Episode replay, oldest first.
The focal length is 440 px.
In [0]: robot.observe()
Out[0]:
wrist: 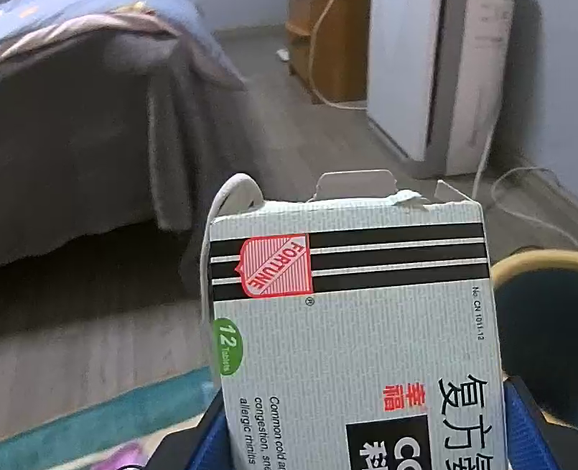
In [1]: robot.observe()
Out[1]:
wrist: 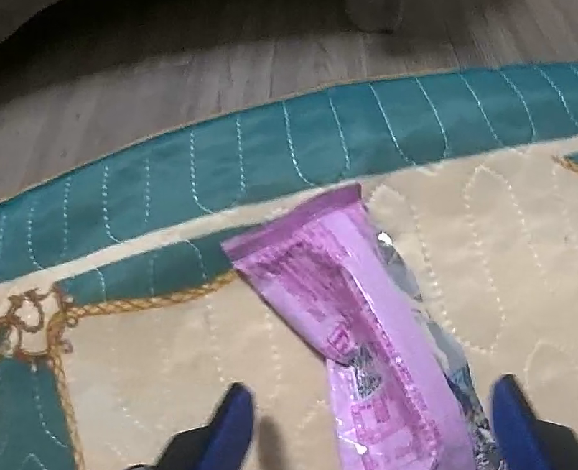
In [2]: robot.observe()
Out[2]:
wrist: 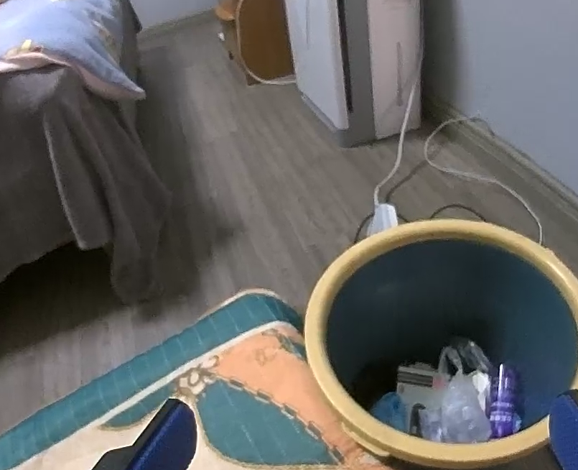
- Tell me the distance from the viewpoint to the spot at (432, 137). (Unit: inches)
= 43.0
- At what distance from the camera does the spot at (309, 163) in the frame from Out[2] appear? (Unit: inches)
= 42.9
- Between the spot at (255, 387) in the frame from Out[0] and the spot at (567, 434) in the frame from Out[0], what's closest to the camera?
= spot at (567, 434) in the frame from Out[0]
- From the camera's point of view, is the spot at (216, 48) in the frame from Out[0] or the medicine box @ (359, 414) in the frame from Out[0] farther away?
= spot at (216, 48) in the frame from Out[0]
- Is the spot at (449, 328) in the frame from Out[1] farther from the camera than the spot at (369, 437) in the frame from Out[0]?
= Yes
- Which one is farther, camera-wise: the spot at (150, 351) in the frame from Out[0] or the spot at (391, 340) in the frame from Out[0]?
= spot at (150, 351) in the frame from Out[0]
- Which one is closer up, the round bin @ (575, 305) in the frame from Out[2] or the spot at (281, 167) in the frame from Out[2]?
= round bin @ (575, 305) in the frame from Out[2]
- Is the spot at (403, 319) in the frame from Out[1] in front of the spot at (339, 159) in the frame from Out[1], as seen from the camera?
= Yes
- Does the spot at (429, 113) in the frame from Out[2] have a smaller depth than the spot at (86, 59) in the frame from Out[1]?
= No
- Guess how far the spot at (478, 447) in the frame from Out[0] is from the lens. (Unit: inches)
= 3.5
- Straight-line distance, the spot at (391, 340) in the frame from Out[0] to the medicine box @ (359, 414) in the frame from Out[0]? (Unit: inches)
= 0.8
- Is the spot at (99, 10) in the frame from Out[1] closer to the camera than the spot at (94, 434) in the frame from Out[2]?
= No
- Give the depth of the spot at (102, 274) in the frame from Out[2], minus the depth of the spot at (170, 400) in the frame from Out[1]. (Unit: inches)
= 30.6
